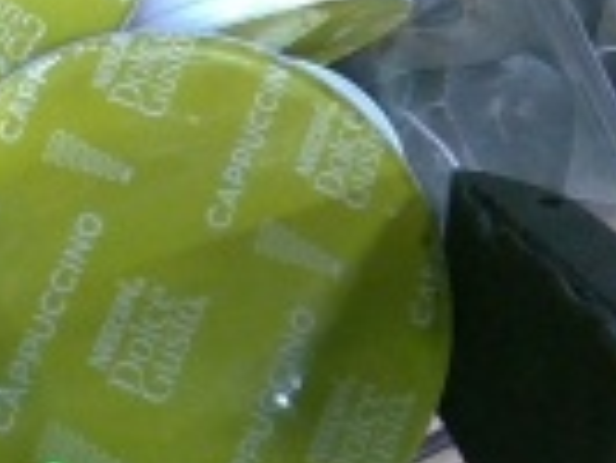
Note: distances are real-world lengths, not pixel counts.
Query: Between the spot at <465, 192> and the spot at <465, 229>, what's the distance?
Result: 0.4 cm.
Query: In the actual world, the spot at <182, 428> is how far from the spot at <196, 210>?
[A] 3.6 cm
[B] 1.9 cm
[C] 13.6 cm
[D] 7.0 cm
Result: B
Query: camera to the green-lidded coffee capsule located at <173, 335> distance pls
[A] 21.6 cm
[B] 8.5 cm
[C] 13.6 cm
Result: B
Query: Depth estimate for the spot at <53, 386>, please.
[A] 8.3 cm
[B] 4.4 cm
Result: A
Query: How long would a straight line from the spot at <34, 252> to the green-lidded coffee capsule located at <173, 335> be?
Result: 1.4 cm.
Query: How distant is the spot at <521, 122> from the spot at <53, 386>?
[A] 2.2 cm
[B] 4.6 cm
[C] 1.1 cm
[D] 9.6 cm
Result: D
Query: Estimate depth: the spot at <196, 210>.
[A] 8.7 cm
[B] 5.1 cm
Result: A
